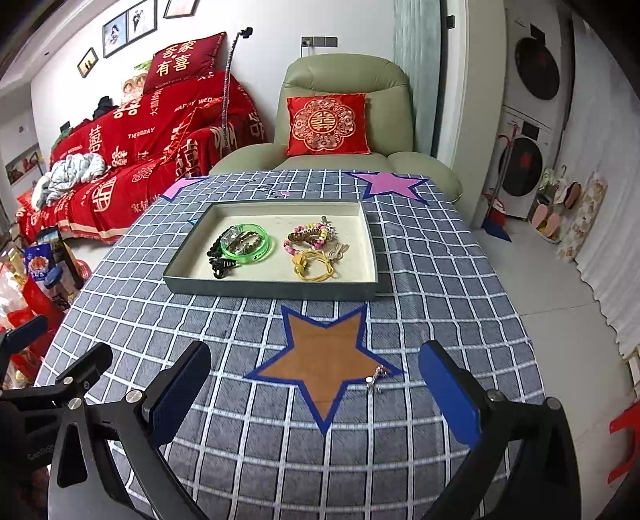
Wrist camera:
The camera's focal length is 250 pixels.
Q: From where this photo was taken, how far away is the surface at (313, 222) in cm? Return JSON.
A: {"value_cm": 44.3}
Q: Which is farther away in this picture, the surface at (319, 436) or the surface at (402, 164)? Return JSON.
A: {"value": "surface at (402, 164)"}
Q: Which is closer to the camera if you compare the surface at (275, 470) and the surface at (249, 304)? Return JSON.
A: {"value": "surface at (275, 470)"}
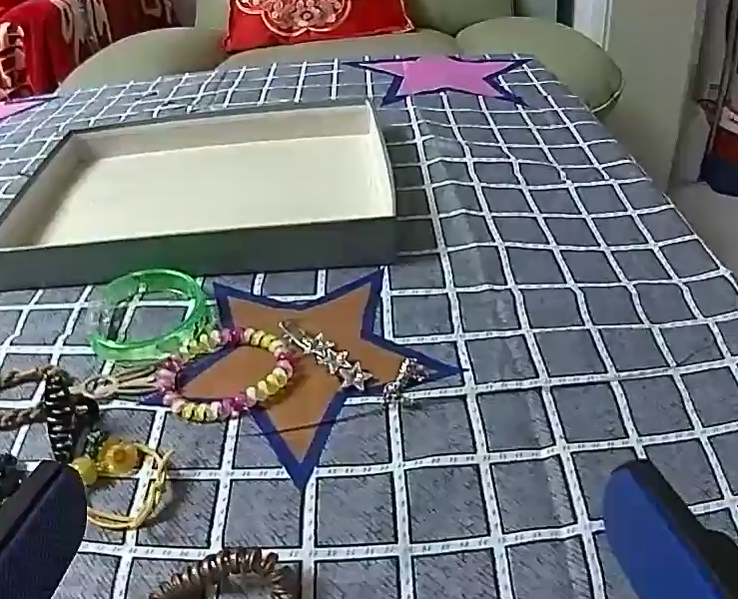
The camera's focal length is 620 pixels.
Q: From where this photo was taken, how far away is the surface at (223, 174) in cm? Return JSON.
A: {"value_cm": 49.4}
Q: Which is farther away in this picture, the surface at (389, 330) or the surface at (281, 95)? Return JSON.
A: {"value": "surface at (281, 95)"}
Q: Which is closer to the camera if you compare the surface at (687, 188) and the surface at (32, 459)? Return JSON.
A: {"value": "surface at (32, 459)"}
